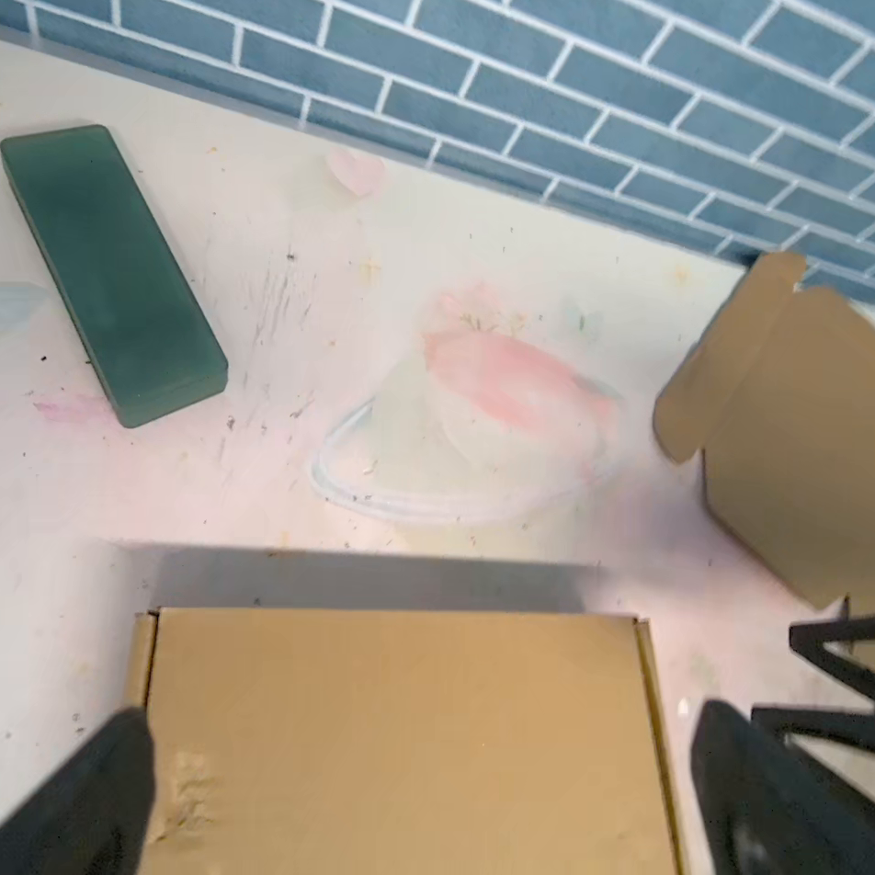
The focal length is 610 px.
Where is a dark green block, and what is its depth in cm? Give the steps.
Location: (155, 352)
Edges: (44, 133), (181, 407)
Span in the image = √((181 − 44)² + (407 − 133)²) = 306 px
Actual span ≈ 20.0 cm
Depth = focal length × actual span ÷ span in the image = 610 × 20.0 ÷ 306 = 39.9 cm
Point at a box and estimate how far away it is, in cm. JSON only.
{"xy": [363, 739], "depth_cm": 29.7}
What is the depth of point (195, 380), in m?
0.377
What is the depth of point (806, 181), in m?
0.614
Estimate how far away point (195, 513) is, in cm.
36.8
